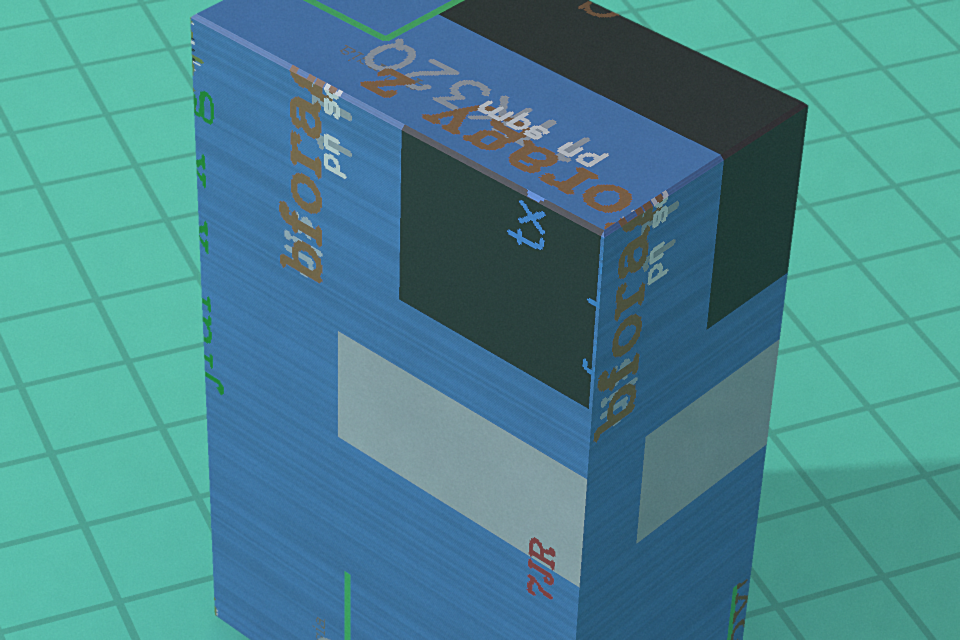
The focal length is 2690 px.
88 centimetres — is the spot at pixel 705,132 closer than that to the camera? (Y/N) Y.
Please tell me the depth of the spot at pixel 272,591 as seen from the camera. 56.5 centimetres.
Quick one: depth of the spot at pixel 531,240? 45.6 centimetres.
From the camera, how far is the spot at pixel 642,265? 45.6 centimetres.
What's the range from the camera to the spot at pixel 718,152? 46.2 centimetres.
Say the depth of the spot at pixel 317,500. 53.7 centimetres.
